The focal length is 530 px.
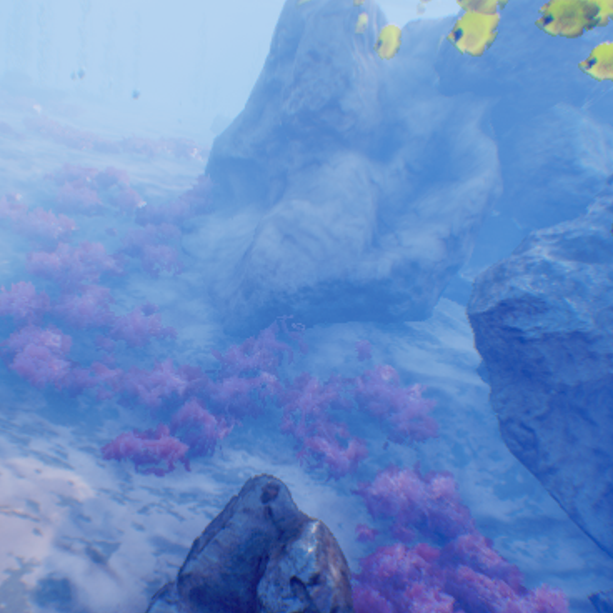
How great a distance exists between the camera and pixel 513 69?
557 inches

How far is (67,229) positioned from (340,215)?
7.87 meters

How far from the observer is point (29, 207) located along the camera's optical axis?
15.3 m

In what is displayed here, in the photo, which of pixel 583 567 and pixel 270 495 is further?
pixel 583 567

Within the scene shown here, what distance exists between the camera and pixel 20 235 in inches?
571

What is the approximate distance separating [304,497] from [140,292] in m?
7.41

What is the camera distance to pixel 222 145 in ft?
54.4

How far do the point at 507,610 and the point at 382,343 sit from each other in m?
6.97

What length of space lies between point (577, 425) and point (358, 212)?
6741 mm

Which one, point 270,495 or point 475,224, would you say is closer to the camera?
point 270,495

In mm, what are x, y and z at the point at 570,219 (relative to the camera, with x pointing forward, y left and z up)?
(10994, -4992, 1642)

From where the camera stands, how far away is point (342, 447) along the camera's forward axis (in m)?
10.3

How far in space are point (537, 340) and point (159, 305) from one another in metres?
8.64

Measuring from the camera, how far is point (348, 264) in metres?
13.0

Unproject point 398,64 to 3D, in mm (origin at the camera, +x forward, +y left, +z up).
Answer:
(15769, -2483, 6767)

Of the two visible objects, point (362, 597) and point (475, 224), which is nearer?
point (362, 597)

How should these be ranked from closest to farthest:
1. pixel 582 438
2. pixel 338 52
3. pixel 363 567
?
pixel 363 567 → pixel 582 438 → pixel 338 52

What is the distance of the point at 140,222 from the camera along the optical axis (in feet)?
52.3

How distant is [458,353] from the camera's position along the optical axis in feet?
44.4

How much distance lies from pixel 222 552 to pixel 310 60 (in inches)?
469

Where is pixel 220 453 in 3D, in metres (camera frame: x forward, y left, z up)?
(9.64, 1.63, -2.75)

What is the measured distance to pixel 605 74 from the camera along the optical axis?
18.3 ft

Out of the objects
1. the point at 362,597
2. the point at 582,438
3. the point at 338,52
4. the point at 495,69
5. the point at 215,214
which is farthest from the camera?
the point at 215,214
